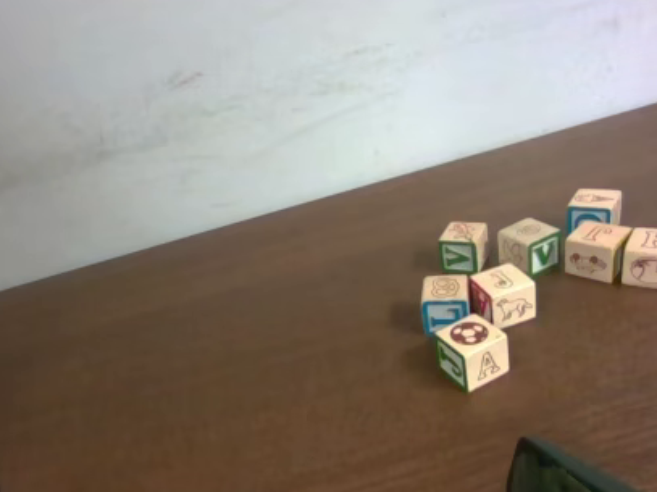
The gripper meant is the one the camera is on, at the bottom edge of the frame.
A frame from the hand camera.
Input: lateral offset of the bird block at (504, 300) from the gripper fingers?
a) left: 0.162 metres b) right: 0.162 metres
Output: b
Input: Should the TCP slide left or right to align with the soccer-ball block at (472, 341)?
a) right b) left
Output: a
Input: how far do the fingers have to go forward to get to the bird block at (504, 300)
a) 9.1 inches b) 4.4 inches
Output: a
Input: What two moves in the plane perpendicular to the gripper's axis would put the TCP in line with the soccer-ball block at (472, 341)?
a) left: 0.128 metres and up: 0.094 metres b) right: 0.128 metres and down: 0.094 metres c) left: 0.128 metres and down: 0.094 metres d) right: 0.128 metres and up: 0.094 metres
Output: b
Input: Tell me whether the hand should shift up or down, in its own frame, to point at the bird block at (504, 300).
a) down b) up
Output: a
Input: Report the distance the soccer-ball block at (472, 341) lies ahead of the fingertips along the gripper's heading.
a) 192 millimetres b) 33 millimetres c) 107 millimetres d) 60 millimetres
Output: a
